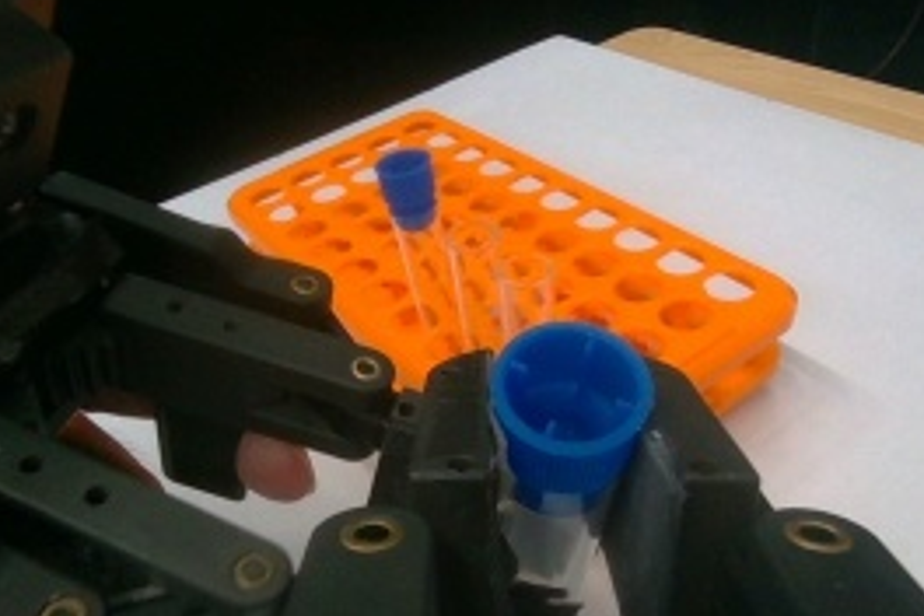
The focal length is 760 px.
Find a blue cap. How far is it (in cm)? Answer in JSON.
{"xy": [407, 169], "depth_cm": 21.0}
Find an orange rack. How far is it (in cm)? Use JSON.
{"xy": [649, 281], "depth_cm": 27.7}
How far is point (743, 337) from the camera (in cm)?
24.9
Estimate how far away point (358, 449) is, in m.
0.135
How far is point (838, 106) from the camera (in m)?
0.489
